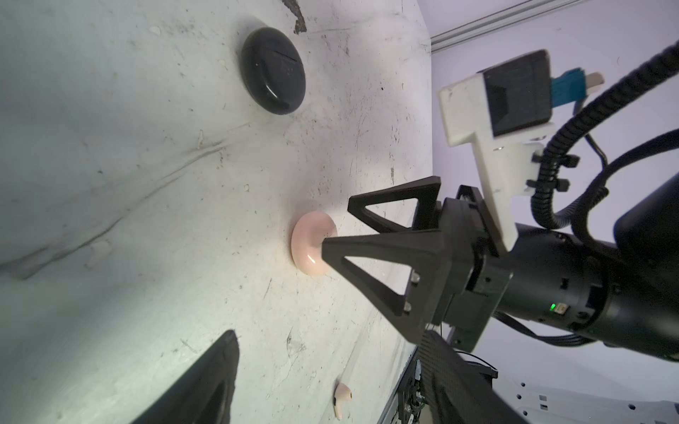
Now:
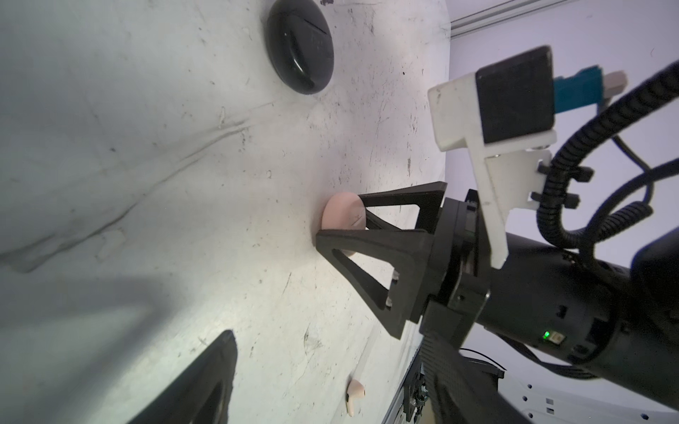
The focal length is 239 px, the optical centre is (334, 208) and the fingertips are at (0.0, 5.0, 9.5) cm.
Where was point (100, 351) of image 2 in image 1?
[88, 350]
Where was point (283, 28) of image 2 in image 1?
[255, 59]
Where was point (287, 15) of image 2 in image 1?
[258, 48]
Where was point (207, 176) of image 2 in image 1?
[187, 191]
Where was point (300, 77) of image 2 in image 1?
[272, 101]
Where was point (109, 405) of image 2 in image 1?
[95, 400]
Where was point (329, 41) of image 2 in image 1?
[300, 67]
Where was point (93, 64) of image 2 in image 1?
[83, 101]
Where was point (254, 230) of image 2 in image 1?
[233, 239]
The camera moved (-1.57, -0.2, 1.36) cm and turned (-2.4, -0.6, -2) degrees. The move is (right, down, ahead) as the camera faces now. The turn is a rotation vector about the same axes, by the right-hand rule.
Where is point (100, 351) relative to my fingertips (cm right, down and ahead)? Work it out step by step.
Match in image 1: (88, 350)
Lens distortion: small
Without the rotation = (88, 350) rotated by (2.4, 0.6, 2) degrees = (94, 327)
Disparity in y = 327 - 351 = -24 px
Pixels from centre = 327 - 208 = 119 px
Depth = (focal length * move down - pixels from centre * move ahead) / disparity = (239 * (-0.2) - 119 * 1.36) / (-24) = (-47.8 - 161.84) / (-24) = -209.64 / (-24) = 8.7 cm
Right of the camera ≈ -8.6 cm
Down from the camera ≈ 4.9 cm
From the fingertips = (right, down, depth) - fingertips = (-8.6, 4.9, 8.7) - (0.0, 5.0, 9.5) = (-8.6, -0.1, -0.8) cm
Between the fingers? no
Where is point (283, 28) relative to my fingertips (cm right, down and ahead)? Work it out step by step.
Match in image 1: (255, 59)
Lens distortion: small
Without the rotation = (255, 59) rotated by (2.4, 0.6, 2) degrees = (261, 43)
Disparity in x = 261 - 283 = -22 px
Pixels from centre = 261 - 334 = -73 px
Depth = (focal length * move right - pixels from centre * move ahead) / disparity = (239 * (-1.57) - (-73) * 1.36) / (-22) = (-375.23 - (-99.28)) / (-22) = -275.95 / (-22) = 12.5 cm
Right of the camera ≈ -2.6 cm
Down from the camera ≈ -8.9 cm
From the fingertips = (right, down, depth) - fingertips = (-2.6, -8.9, 12.5) - (0.0, 5.0, 9.5) = (-2.6, -13.9, 3.0) cm
Between the fingers? no
